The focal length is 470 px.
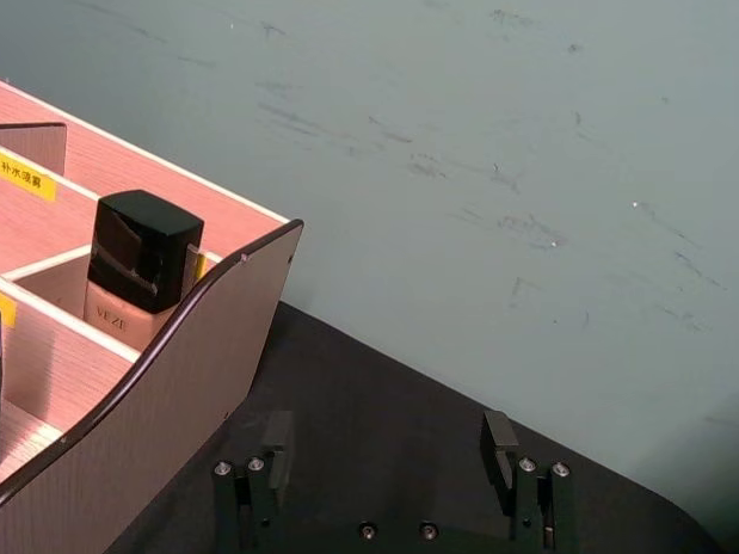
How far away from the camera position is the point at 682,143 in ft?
1.07

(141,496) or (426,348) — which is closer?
(141,496)

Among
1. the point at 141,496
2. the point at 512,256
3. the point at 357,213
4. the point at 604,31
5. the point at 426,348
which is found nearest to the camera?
the point at 141,496

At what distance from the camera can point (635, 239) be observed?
356 millimetres

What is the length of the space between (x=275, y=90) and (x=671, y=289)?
357mm

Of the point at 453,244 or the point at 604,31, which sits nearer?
the point at 604,31

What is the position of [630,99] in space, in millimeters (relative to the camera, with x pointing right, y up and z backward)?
(182, 123, -325)

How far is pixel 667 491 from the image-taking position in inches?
16.61

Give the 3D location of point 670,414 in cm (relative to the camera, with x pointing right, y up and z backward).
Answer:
(25.5, -11.7, -39.6)

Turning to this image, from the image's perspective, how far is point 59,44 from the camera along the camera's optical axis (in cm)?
44.4

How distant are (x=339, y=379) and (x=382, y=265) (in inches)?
4.31

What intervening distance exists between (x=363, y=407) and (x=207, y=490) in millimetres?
134

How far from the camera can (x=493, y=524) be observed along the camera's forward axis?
12.26 inches

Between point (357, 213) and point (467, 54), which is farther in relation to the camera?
point (357, 213)

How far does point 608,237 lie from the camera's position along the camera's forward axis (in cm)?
36.1

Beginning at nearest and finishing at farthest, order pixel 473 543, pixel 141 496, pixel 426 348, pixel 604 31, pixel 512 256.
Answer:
pixel 473 543 → pixel 141 496 → pixel 604 31 → pixel 512 256 → pixel 426 348

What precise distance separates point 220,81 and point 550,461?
0.43 metres

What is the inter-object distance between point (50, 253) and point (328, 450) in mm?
204

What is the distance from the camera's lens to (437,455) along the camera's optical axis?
1.126 feet

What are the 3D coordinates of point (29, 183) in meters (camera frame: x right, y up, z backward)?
(-0.179, 0.049, -0.243)

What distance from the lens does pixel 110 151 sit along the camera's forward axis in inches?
11.20

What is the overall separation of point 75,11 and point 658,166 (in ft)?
1.68

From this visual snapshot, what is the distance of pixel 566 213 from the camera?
0.36 m
